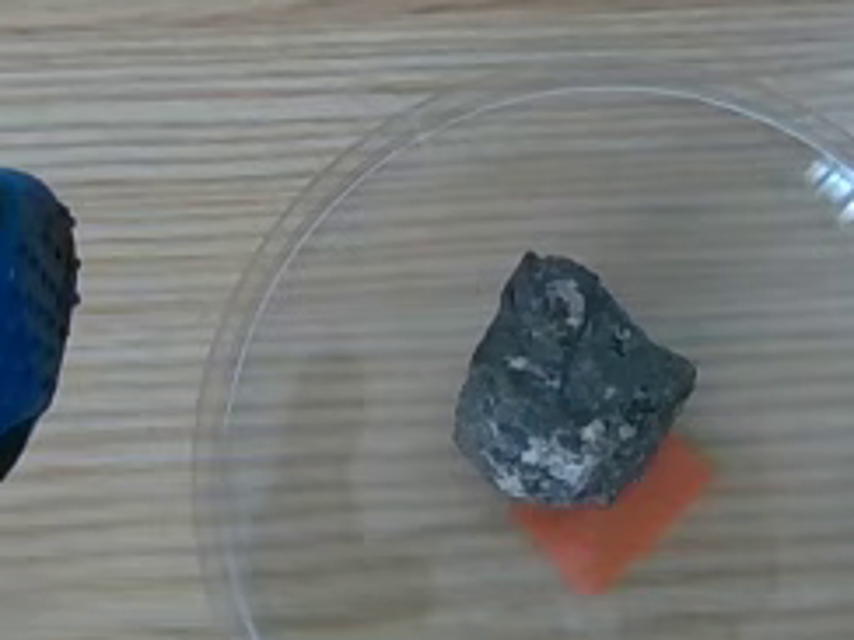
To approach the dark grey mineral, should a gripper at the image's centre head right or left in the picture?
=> right
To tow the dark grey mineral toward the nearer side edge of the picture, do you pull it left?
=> no
